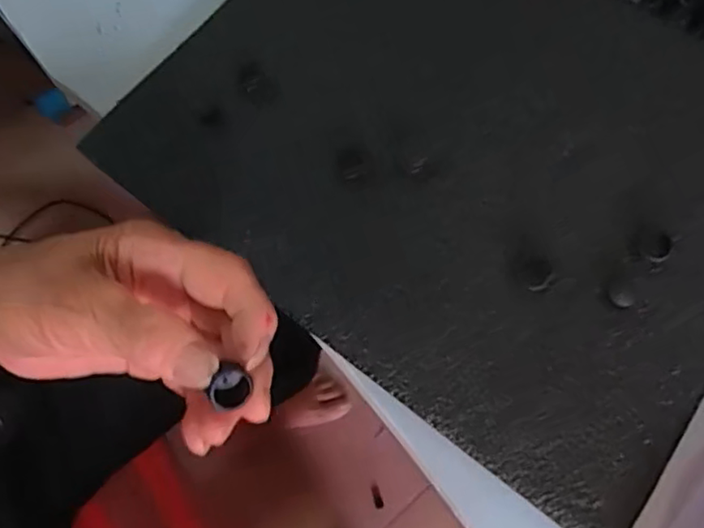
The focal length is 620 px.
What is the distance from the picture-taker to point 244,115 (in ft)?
1.140

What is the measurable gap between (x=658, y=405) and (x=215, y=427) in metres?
0.197

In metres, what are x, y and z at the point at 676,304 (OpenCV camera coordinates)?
(0.153, 0.019, 0.302)

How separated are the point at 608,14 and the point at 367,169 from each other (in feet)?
0.535

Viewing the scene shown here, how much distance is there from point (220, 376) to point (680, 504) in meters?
0.213

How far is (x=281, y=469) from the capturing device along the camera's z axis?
1165 mm

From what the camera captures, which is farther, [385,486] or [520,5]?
[385,486]

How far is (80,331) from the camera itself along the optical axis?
221 mm

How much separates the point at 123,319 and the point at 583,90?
10.23 inches

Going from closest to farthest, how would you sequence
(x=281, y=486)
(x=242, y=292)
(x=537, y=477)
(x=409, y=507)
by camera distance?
(x=242, y=292) → (x=537, y=477) → (x=409, y=507) → (x=281, y=486)

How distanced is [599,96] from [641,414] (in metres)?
0.163

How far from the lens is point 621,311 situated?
0.985 ft

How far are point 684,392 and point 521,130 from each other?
0.146 metres

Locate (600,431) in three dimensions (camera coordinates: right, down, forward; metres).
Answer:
(0.110, 0.074, 0.286)

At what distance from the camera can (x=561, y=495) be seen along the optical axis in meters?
0.280

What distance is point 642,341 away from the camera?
0.297 m

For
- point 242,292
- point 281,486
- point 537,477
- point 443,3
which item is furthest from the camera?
point 281,486

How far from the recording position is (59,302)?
0.222 m

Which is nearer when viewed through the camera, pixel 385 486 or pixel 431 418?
pixel 431 418

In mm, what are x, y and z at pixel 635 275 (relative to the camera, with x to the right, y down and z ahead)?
(136, 5, 304)

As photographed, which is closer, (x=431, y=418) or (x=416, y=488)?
(x=431, y=418)

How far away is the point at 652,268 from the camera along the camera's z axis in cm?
30.5

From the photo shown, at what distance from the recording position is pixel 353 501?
0.954 m
